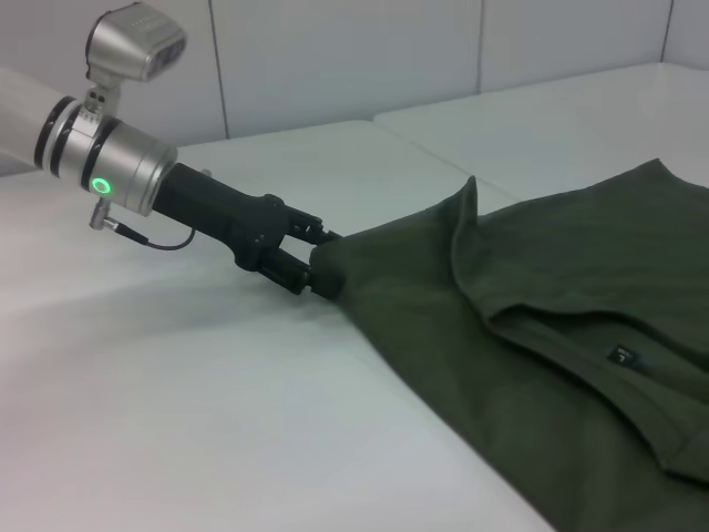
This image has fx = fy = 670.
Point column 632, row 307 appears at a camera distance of 0.502 m.
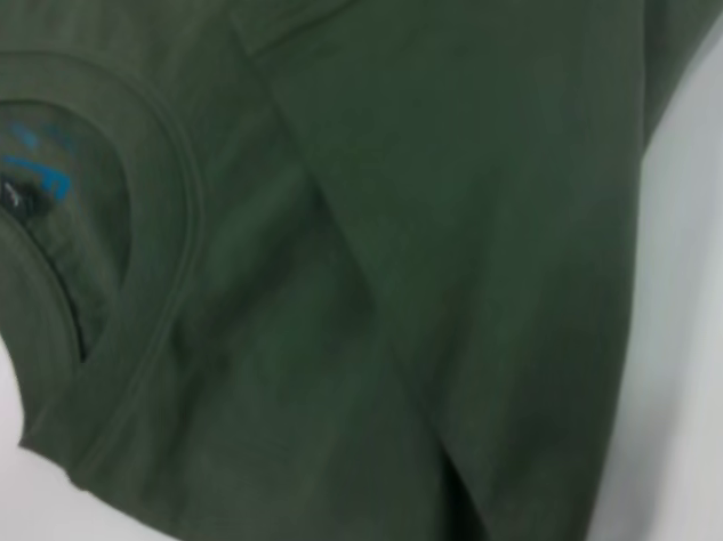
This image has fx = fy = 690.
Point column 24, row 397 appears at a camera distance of 0.247 m.
